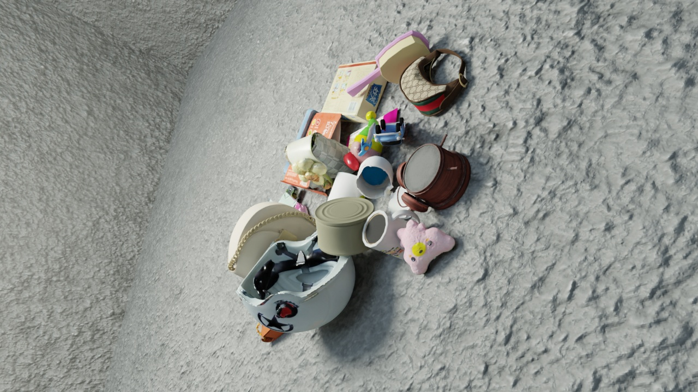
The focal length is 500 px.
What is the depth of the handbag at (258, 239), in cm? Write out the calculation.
Opposite edges: (228, 269), (311, 217)
Actual size: about 24.4 cm
Apparent size = sqrt((311 - 228)^2 + (269 - 217)^2) = 98 px
Depth = focal length * actual size / apparent size = 500 * 24.4 / 98 = 124.5 cm
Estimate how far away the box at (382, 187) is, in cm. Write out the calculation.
Opposite edges: (366, 159), (397, 214)
Actual size: about 13.5 cm
Apparent size = sqrt((397 - 366)^2 + (214 - 159)^2) = 63 px
Depth = focal length * actual size / apparent size = 500 * 13.5 / 63 = 107.1 cm
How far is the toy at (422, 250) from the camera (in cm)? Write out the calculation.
Opposite edges: (412, 272), (452, 237)
Actual size: about 9.6 cm
Apparent size = sqrt((452 - 412)^2 + (272 - 237)^2) = 53 px
Depth = focal length * actual size / apparent size = 500 * 9.6 / 53 = 90.6 cm
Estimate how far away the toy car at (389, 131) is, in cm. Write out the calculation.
Opposite edges: (374, 131), (405, 131)
Actual size: about 6.6 cm
Apparent size = 405 - 374 = 31 px
Depth = focal length * actual size / apparent size = 500 * 6.6 / 31 = 106.5 cm
